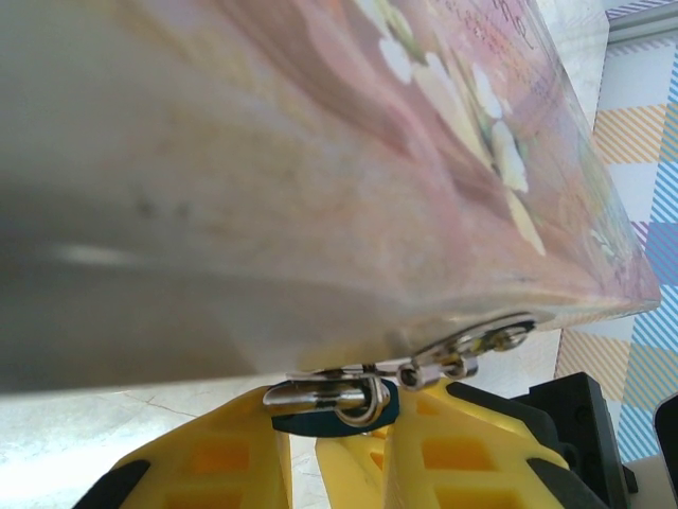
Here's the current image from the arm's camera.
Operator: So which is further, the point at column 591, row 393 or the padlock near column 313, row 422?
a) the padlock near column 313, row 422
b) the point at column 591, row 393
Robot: b) the point at column 591, row 393
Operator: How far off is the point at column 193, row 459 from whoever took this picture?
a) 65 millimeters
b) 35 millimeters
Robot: a) 65 millimeters
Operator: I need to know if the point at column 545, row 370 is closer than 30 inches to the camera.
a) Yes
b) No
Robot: a) Yes
